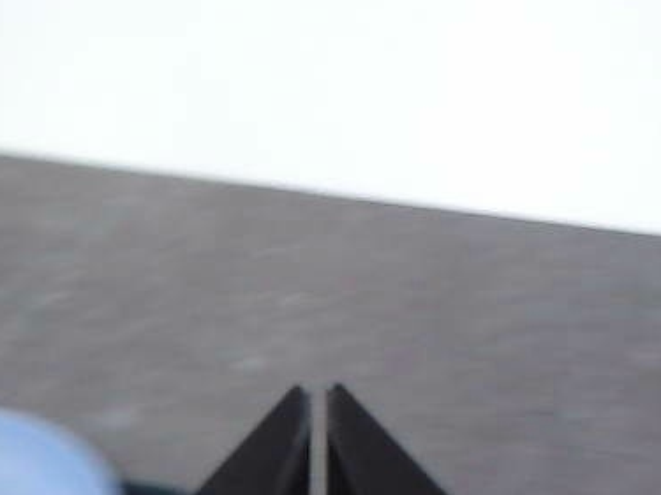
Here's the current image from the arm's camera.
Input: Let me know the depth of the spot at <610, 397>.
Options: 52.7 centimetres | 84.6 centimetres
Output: 52.7 centimetres
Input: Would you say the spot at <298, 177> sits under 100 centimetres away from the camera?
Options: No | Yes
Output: Yes
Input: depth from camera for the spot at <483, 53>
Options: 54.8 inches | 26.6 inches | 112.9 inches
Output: 26.6 inches
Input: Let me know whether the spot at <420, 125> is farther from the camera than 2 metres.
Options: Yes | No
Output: No
